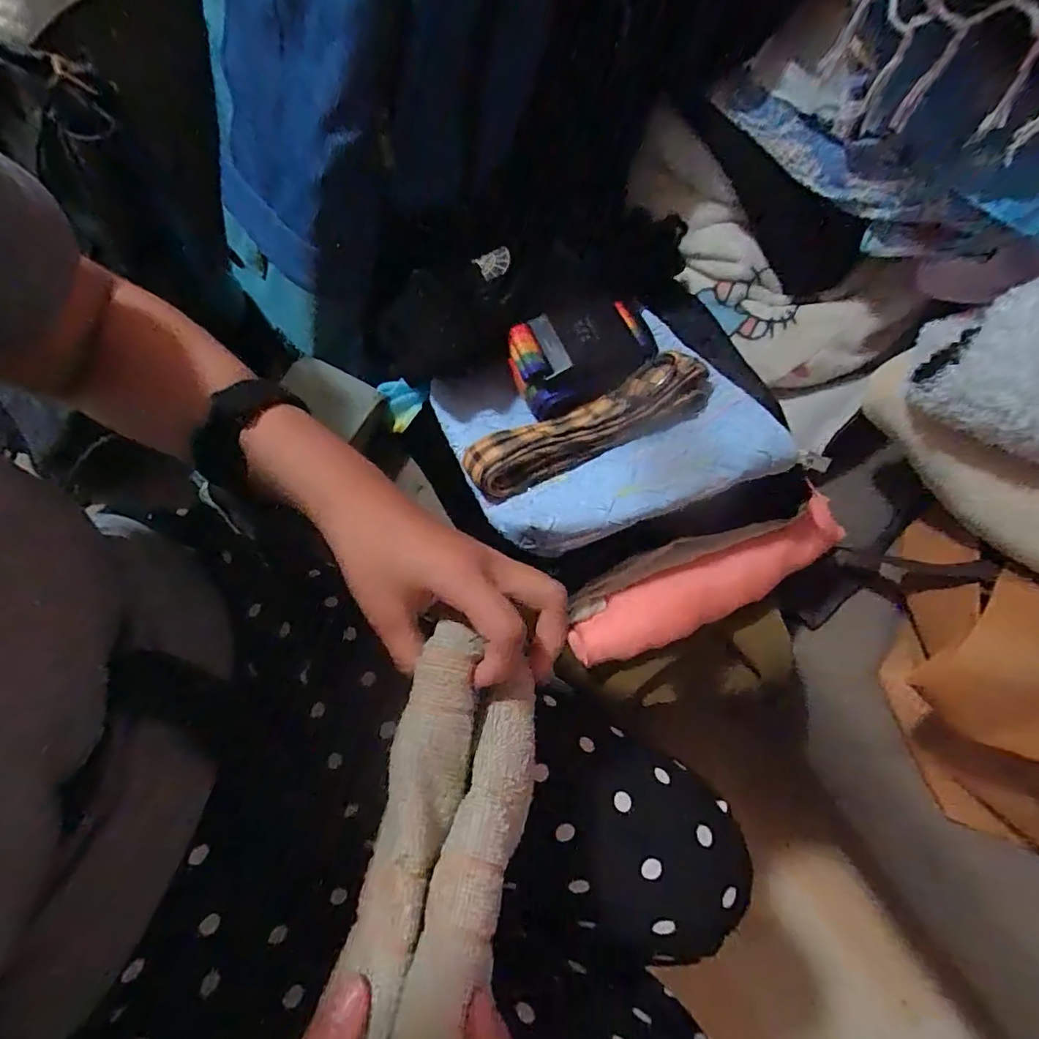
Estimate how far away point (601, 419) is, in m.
0.352
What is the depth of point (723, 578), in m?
0.357
